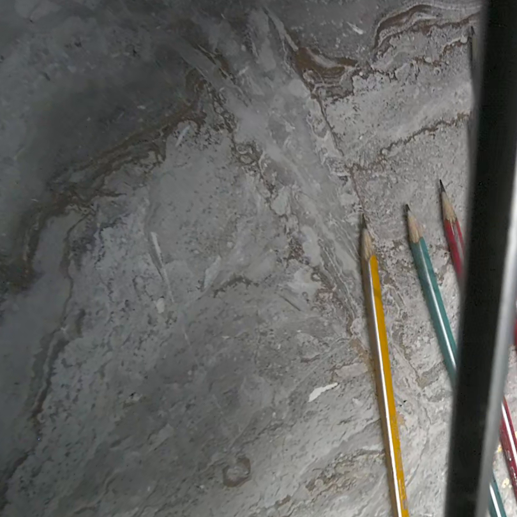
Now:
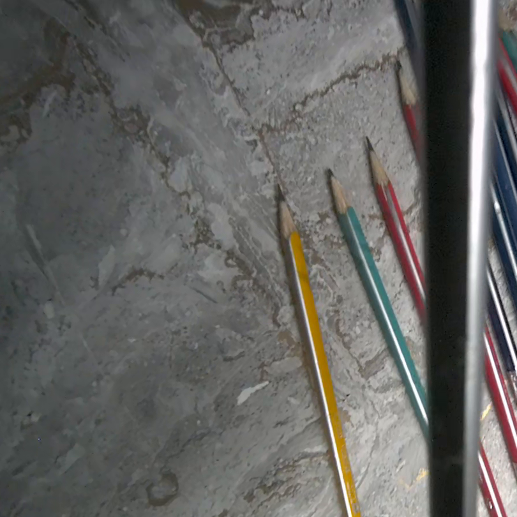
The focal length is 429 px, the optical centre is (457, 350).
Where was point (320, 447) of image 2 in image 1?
[377, 446]
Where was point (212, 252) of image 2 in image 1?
[301, 267]
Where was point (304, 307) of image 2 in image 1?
[375, 318]
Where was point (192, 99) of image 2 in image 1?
[298, 139]
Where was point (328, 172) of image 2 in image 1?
[405, 206]
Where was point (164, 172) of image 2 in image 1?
[269, 197]
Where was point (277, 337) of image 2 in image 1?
[349, 344]
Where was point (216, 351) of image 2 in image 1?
[296, 352]
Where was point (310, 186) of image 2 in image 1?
[388, 218]
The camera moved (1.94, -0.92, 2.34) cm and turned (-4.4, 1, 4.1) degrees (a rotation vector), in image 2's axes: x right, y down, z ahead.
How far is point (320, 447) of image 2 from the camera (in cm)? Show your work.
In image 1: (377, 446)
Lens distortion: small, but non-square pixels can throw off triangulation
Estimated depth ≈ 18.5 cm
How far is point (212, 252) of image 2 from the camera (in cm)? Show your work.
In image 1: (301, 267)
Lens distortion: small, but non-square pixels can throw off triangulation
Estimated depth ≈ 17.3 cm
